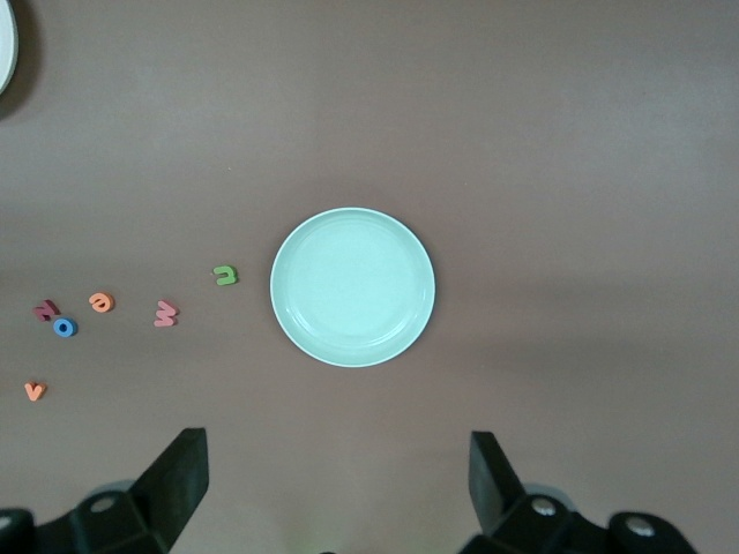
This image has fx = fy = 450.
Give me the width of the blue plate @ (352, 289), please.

0.20 m

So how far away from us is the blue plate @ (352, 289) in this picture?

0.56 m

